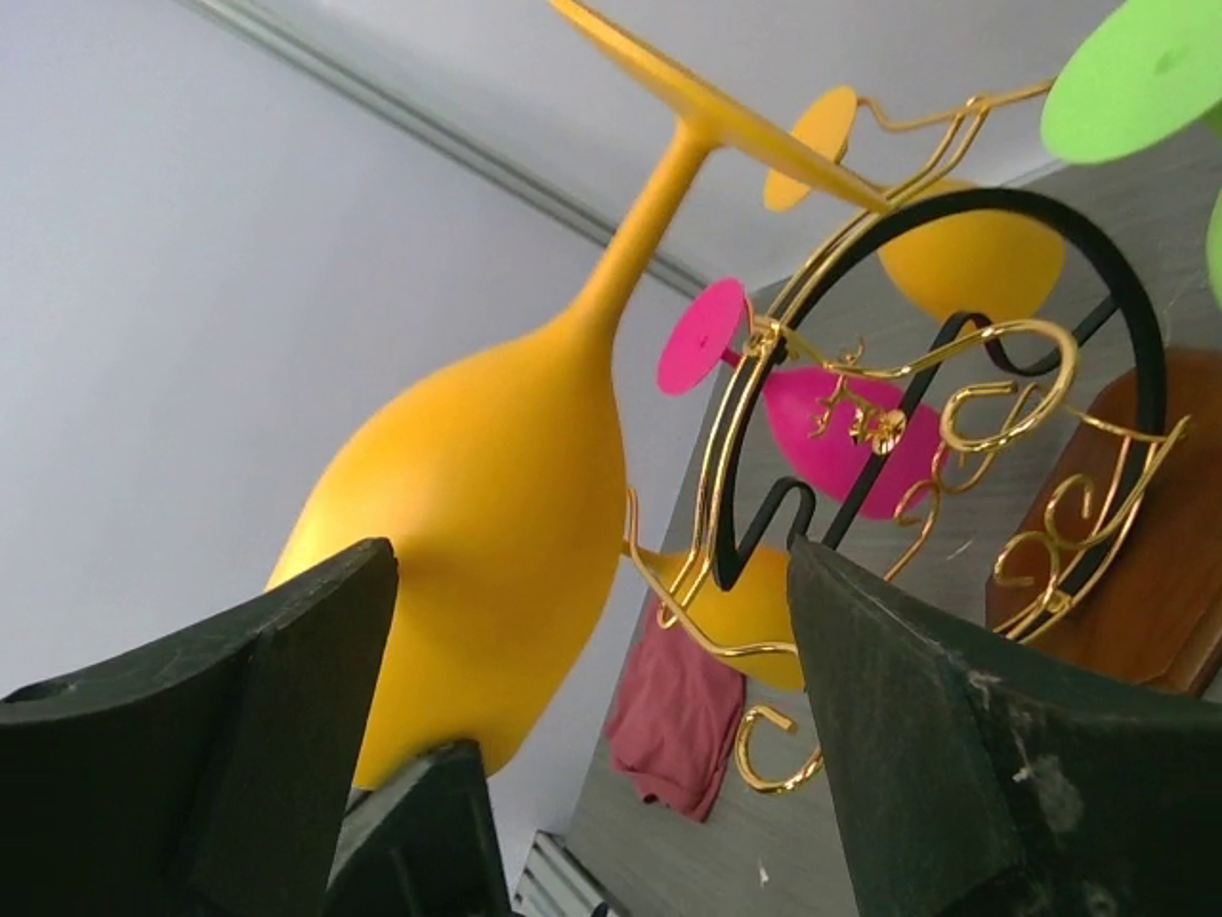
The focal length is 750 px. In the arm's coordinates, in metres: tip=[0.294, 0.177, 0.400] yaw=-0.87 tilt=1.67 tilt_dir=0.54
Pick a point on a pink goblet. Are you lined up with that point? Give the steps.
Pink goblet: at (707, 335)
Where the gripper would land if it went straight down: right of the picture
Error right in the picture: about -0.049 m
Error up in the picture: about 0.265 m
Picture right, in the arm's axes = (cos(yaw), sin(yaw)) = (cos(-0.87), sin(-0.87)) = (0.645, -0.764)
Picture up, in the arm's axes = (-sin(yaw), cos(yaw)) = (0.764, 0.645)
Move = error right * picture right + error up * picture up = -0.049 * (0.645, -0.764) + 0.265 * (0.764, 0.645) = (0.171, 0.208) m
Target = tip + move = (0.294, 0.177) + (0.171, 0.208) = (0.465, 0.385) m
Distance to move = sqrt(0.171^2 + 0.208^2) = 0.269 m
Lined up (within 0.02 m)? 0.269 >= 0.02, so no
